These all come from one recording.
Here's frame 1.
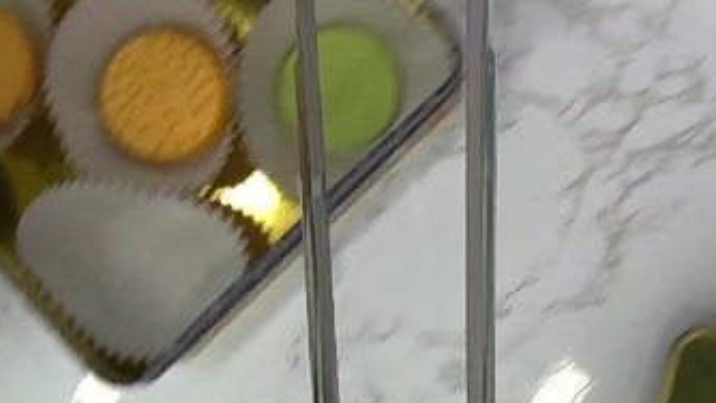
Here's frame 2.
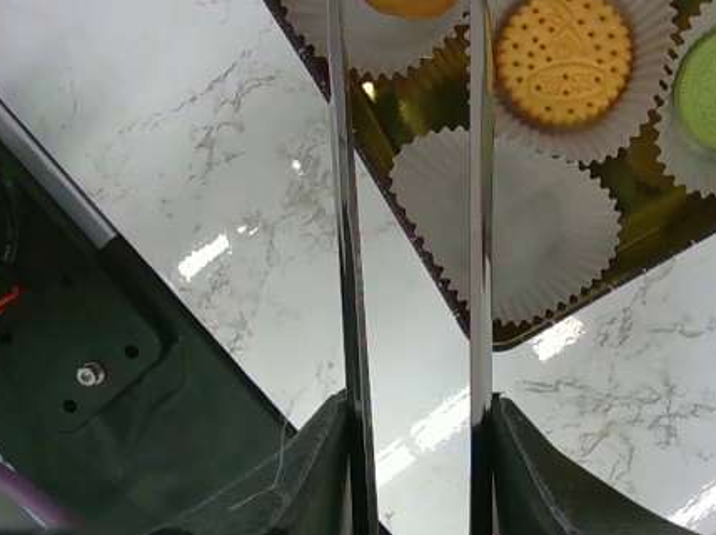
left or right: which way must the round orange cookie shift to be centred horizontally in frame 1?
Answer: right
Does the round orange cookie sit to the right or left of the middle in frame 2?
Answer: right
